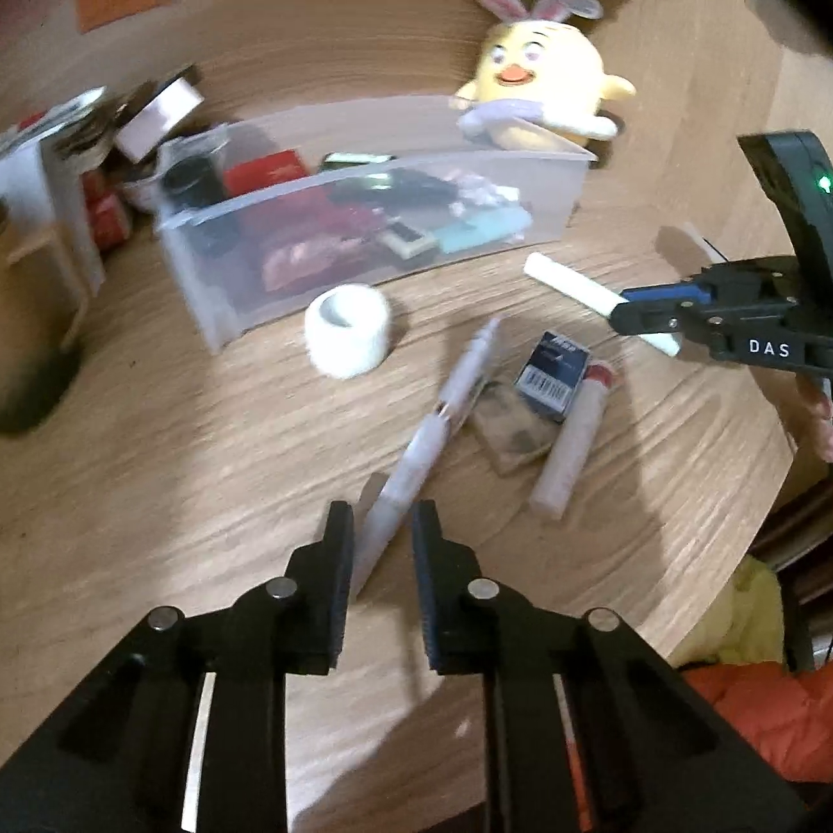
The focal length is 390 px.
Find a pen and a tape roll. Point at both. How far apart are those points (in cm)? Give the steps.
Pen: at (467, 380), depth ≈ 15.9 cm
Tape roll: at (349, 305), depth ≈ 17.7 cm
Offset across the image ≈ 6.2 cm
Depth offset = 17.7 − 15.9 = 1.8 cm
Straight-line distance = √(offset across the image² + depth offset²) = √(6.2² + 1.8²) = 6.5 cm
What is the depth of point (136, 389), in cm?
17.6
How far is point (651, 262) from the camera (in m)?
0.25
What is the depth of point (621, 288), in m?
0.23
